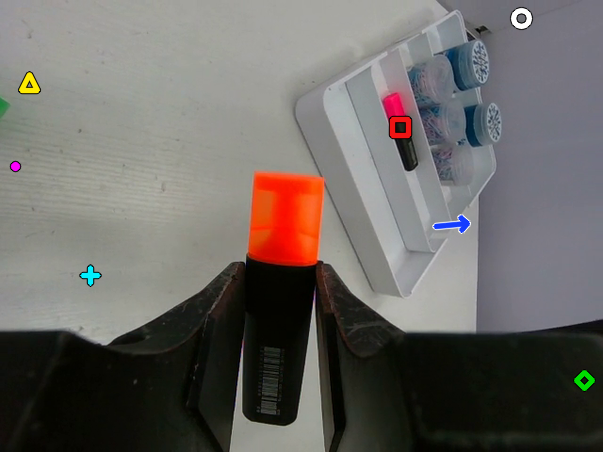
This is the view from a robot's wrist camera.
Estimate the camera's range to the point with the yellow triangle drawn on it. 9 inches.
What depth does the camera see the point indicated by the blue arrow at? 26 inches.
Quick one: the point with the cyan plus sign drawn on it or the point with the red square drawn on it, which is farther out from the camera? The point with the red square drawn on it.
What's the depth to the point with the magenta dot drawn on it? 9 inches.
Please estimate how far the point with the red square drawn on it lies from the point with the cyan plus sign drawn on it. 16 inches.
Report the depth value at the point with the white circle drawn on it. 27 inches.
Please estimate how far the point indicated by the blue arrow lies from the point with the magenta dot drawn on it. 26 inches.
